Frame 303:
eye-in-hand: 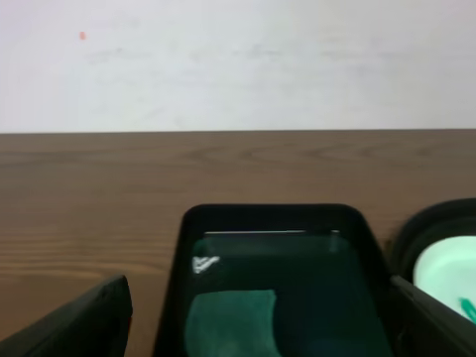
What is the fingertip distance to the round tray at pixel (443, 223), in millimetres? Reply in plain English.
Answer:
Straight-line range from the fingertips to the round tray at pixel (443, 223): 369 mm.
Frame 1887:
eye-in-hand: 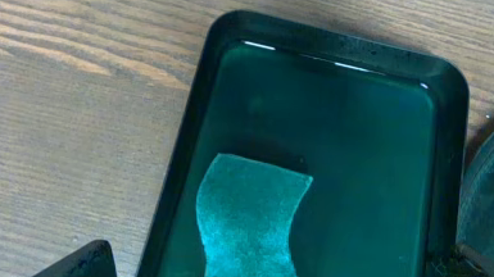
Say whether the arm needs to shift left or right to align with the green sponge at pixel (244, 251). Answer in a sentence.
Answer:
From the hand's current position, the green sponge at pixel (244, 251) is to the left.
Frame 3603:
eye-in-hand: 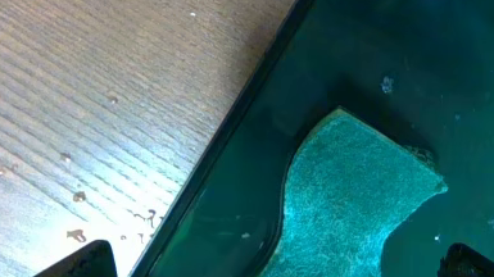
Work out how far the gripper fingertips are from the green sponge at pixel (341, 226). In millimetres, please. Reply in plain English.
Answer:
Distance from the fingertips to the green sponge at pixel (341, 226): 110 mm.
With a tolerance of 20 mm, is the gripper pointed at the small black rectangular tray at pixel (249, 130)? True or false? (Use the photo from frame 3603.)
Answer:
False.
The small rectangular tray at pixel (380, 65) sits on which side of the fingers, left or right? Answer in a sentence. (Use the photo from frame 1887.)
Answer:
For alignment with the small rectangular tray at pixel (380, 65), the direction of travel is right.
